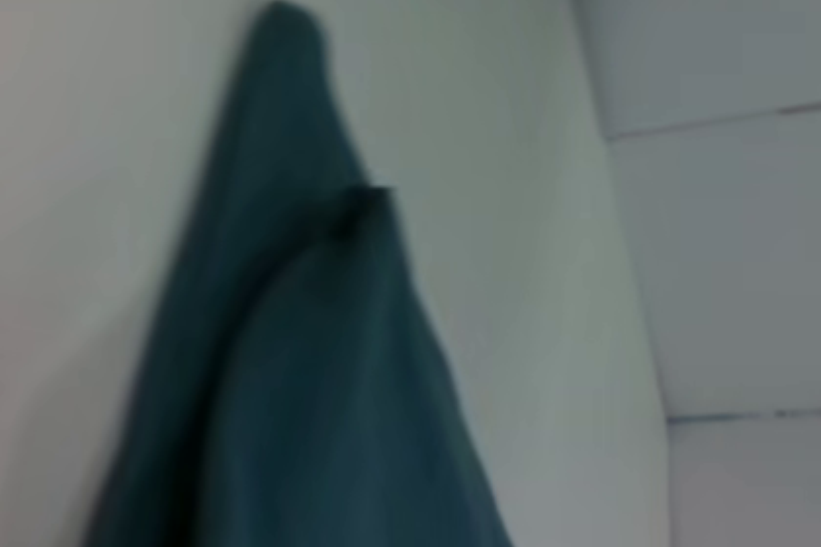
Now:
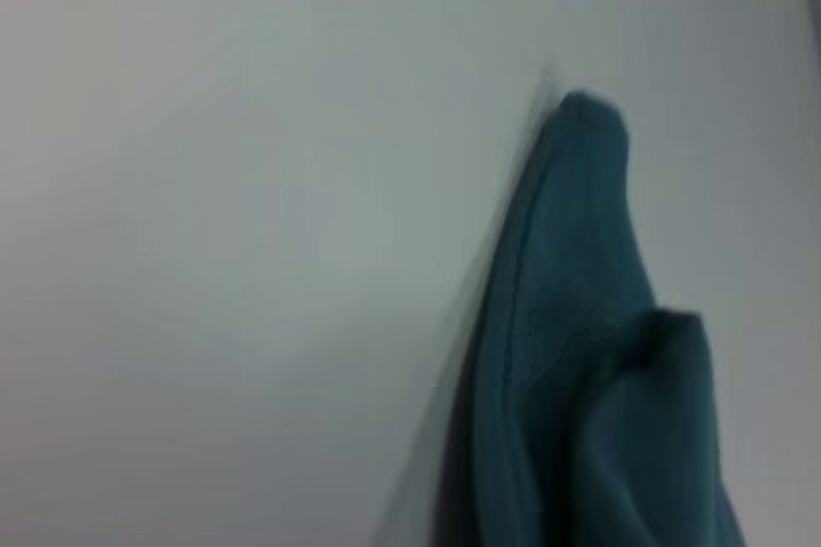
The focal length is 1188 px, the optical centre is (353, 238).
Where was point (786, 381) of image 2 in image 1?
[469, 119]
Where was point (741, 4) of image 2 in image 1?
out of view
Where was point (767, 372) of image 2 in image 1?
[444, 109]
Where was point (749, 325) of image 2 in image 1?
[424, 62]
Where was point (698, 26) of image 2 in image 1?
out of view
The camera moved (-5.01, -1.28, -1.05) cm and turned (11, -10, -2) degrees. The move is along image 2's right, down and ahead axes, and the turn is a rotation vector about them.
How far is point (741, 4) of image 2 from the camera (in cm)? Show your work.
Match in image 1: out of view, so can't triangulate
Estimated depth ~ 63.1 cm
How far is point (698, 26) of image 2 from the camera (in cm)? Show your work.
Match in image 1: out of view, so can't triangulate
Estimated depth ~ 52.7 cm
